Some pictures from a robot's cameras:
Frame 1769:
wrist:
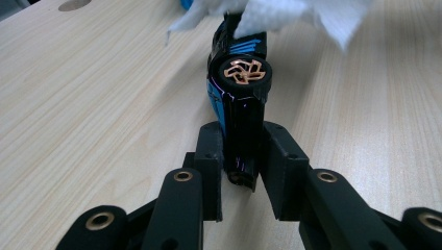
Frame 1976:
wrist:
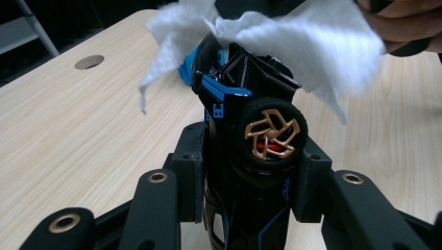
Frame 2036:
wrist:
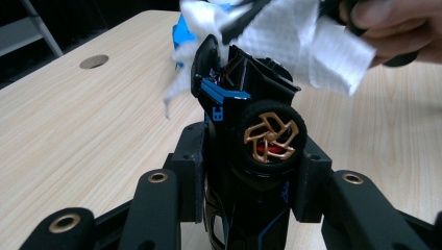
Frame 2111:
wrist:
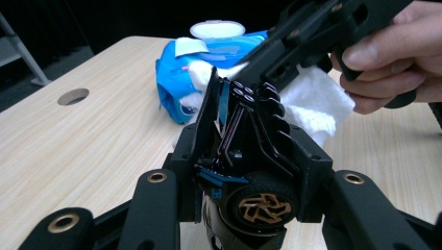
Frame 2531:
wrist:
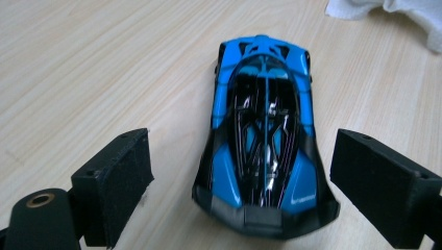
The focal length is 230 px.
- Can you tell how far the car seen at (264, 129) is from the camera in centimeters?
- 12.7 cm
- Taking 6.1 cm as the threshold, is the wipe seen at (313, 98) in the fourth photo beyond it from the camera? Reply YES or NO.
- YES
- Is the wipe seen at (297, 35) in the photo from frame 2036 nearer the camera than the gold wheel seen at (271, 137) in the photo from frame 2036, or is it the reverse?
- The gold wheel
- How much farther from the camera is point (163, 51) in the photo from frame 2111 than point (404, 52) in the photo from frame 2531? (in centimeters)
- 10.6 cm
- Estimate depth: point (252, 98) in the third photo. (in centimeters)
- 8.1 cm
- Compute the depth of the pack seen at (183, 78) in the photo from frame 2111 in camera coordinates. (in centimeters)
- 26.5 cm
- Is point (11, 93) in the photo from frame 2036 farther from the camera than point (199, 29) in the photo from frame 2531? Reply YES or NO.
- YES
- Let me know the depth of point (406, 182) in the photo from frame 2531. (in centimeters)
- 6.6 cm
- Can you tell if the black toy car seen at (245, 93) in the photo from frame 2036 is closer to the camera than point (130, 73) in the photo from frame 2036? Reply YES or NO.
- YES
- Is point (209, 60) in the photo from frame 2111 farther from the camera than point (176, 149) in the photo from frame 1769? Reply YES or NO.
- YES
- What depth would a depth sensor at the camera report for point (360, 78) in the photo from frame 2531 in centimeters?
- 18.2 cm
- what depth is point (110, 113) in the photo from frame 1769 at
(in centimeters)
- 18.1 cm
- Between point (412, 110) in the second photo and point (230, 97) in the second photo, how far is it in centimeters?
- 27.0 cm
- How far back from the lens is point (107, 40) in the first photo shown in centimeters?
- 25.8 cm
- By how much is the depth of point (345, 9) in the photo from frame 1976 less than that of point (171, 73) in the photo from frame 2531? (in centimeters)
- 8.9 cm
